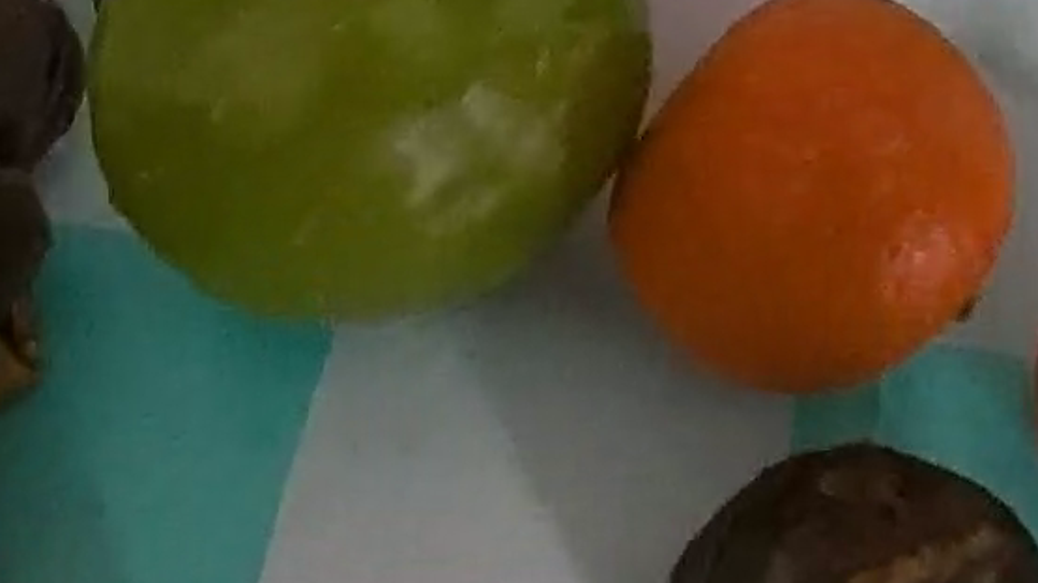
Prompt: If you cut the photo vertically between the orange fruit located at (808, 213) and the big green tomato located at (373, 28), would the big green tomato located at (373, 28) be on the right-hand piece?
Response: no

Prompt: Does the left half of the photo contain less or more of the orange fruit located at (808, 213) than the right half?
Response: less

